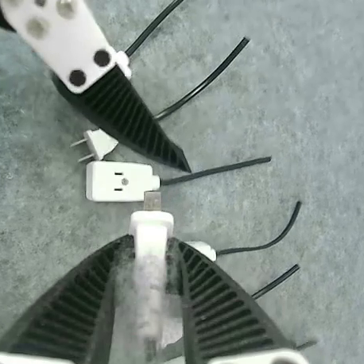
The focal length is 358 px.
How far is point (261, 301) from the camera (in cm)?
35.3
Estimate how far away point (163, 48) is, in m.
0.31
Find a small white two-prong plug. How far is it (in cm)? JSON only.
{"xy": [151, 230], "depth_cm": 12.4}
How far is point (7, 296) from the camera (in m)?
0.26
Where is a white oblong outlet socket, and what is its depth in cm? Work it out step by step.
Pixel: (118, 181)
Edge pixels: (86, 181), (160, 181)
Span in the image = 160 - 86 = 74 px
Actual span ≈ 5.8 cm
Depth = focal length × actual span / span in the image = 358 × 5.8 / 74 = 28.1 cm
